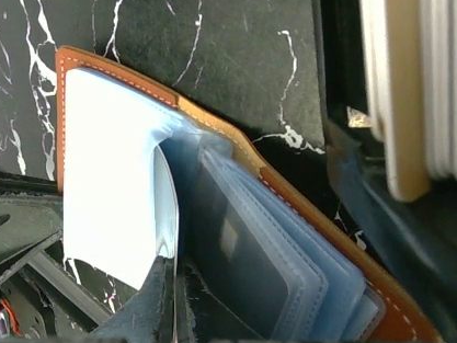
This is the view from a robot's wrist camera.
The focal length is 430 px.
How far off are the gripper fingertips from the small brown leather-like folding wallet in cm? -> 6.4
